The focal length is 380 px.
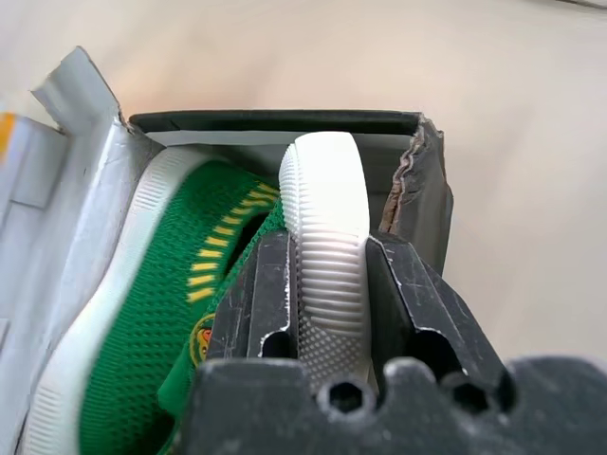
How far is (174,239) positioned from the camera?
0.465 feet

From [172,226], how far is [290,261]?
3.28 inches

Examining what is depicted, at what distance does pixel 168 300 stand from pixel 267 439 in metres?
0.100

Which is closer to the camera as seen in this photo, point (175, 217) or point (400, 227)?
point (400, 227)

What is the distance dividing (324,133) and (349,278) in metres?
0.041

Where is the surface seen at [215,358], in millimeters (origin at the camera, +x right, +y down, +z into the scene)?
(-13, 20, 58)

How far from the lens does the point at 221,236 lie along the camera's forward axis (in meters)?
0.142

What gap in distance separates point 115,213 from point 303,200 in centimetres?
9.7

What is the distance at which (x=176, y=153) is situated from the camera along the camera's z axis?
154 mm

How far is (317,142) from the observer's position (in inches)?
3.87

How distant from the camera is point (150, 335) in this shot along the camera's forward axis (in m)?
0.129

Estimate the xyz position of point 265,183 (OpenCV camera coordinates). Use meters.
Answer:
(-0.014, -0.018, 0.152)

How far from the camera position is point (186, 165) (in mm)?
152

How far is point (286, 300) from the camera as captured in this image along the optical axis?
0.210 ft

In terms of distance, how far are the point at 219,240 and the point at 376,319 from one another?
3.20 inches

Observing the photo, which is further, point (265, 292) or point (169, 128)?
point (169, 128)

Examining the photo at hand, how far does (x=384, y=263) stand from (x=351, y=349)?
0.067ft

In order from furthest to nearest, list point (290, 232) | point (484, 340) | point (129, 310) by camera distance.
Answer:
point (129, 310) > point (290, 232) > point (484, 340)

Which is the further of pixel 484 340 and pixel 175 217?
pixel 175 217

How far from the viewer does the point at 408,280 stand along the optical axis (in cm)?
6.9

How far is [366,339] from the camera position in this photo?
0.259 feet

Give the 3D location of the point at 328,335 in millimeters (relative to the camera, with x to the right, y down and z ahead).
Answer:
(6, 23, 80)

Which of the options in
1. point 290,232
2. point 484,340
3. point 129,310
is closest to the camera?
point 484,340
